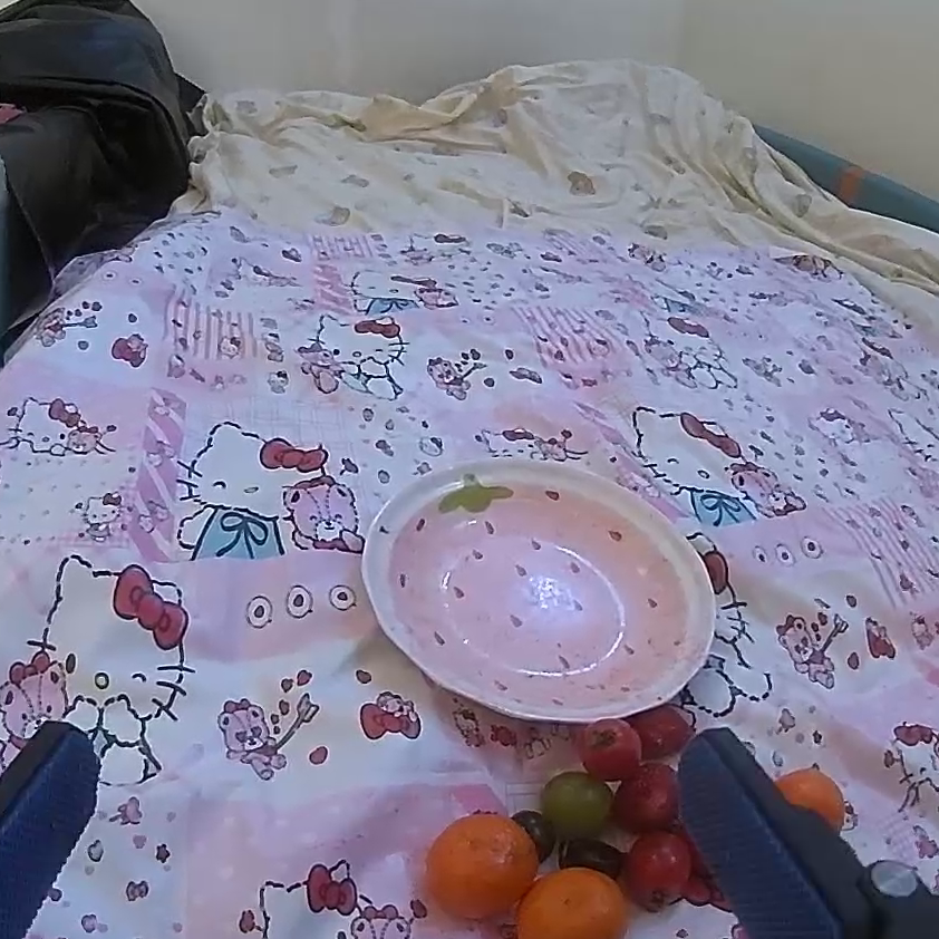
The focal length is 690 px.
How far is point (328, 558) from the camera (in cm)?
37.8
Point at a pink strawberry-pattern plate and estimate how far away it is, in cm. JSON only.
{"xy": [687, 637], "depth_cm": 34.4}
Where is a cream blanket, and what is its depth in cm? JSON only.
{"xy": [558, 153], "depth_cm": 120.2}
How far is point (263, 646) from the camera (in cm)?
34.5
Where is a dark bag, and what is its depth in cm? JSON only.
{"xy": [69, 86], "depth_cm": 85.5}
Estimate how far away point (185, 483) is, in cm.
41.4
